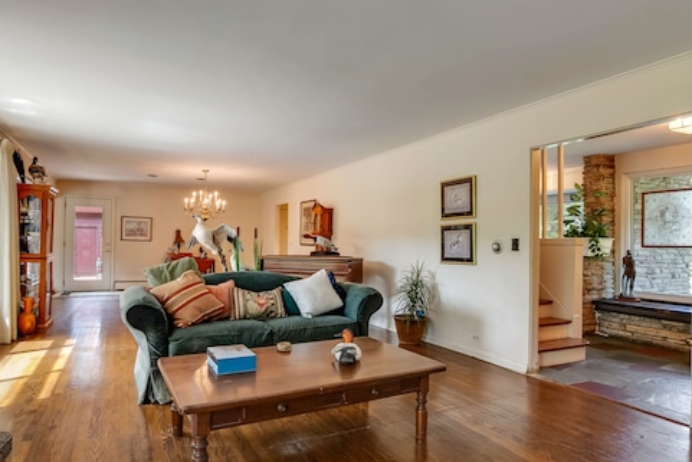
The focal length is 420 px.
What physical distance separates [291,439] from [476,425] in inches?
45.0

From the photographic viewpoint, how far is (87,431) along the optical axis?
2353 millimetres

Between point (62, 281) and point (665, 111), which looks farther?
point (62, 281)

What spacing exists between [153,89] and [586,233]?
201 inches

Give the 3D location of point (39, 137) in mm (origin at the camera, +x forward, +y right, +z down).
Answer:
(4778, -3595, -1094)

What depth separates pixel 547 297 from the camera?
484cm

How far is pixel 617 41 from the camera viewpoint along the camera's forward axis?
257 cm

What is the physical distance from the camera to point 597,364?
13.3 feet

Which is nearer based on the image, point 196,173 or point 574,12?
point 574,12

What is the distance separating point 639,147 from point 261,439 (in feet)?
17.9

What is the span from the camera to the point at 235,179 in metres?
7.74

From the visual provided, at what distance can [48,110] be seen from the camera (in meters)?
3.77

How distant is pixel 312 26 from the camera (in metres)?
2.33

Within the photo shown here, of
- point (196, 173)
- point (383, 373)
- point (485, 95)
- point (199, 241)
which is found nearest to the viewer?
point (383, 373)

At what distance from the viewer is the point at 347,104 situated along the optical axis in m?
3.66

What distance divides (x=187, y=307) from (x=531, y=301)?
2854 mm

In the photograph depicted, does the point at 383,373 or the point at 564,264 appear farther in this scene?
the point at 564,264

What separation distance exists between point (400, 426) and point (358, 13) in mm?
2366

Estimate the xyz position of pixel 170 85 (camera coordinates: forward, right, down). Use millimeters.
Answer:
(3176, -1347, -1109)

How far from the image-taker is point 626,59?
2.83 meters

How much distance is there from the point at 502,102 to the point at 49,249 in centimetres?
566

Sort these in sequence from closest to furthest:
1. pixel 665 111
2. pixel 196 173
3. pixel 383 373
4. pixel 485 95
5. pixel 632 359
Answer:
1. pixel 383 373
2. pixel 665 111
3. pixel 485 95
4. pixel 632 359
5. pixel 196 173

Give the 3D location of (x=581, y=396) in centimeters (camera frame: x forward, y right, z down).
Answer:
(316, 173, 122)
